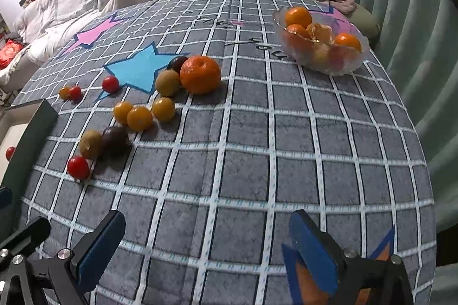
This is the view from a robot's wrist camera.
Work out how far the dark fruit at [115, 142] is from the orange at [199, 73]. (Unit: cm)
Roughly 9.4 centimetres.
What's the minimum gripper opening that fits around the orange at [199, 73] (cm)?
Roughly 3.8 centimetres.
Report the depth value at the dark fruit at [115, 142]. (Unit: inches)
Roughly 5.9 inches.
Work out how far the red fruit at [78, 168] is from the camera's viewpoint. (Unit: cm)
Roughly 14.2 centimetres.
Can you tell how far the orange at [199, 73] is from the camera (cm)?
Roughly 16.2 centimetres.
